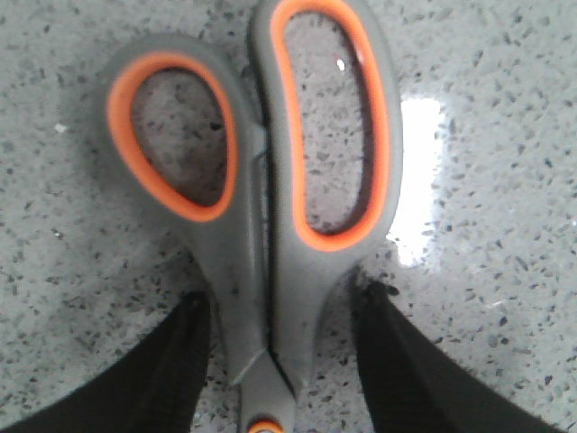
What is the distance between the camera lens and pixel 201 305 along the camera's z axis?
0.349 feet

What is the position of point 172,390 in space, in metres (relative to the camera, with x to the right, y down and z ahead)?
(-0.022, 0.036, 0.085)

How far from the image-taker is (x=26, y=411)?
13.0 cm

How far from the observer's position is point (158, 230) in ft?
0.407

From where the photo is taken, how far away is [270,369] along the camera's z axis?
0.121 meters

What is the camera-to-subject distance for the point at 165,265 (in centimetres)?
12.5

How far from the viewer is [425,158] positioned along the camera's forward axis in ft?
0.391

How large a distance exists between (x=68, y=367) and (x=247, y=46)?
10.3 centimetres

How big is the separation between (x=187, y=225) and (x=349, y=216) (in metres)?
0.044

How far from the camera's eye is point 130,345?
0.418 ft

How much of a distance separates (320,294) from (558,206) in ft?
0.223

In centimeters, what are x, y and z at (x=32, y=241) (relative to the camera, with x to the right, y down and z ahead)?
(-7.1, 1.2, 12.5)

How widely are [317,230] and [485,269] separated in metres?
0.047

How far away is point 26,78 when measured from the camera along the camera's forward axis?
12.0 centimetres

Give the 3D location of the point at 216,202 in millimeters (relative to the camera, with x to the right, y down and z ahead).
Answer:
(-20, 1, 123)

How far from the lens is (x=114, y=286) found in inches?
4.95

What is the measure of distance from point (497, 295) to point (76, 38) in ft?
0.436

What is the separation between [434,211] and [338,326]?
0.136 feet
